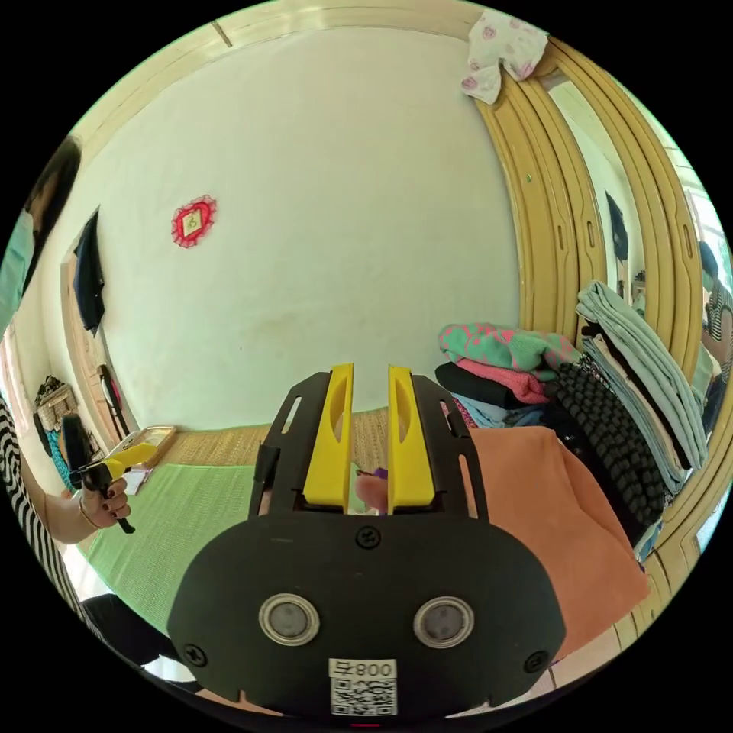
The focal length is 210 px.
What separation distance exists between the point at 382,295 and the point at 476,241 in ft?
1.920

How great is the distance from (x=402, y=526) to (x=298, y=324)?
1.108 m

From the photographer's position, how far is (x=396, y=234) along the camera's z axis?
89.7 cm

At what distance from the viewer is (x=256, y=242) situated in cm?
86.0

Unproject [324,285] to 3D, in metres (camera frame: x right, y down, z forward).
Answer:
(-0.223, -0.419, 0.982)

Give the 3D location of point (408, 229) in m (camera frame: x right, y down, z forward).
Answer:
(0.189, -0.685, 0.887)

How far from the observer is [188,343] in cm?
101.3

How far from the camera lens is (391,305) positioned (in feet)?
3.413

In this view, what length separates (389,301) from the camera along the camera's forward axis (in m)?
1.031

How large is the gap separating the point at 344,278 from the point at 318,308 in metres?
0.201

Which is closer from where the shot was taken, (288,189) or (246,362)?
(288,189)

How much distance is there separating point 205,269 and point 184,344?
1.583 ft

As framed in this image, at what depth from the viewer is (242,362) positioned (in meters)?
1.105

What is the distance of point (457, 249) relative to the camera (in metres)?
0.927

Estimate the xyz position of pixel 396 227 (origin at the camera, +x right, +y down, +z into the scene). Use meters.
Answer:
(0.129, -0.687, 0.883)

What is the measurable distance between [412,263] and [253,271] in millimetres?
801

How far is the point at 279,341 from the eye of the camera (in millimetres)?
1078

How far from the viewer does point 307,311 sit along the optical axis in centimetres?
102.7

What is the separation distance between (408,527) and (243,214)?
129.1cm
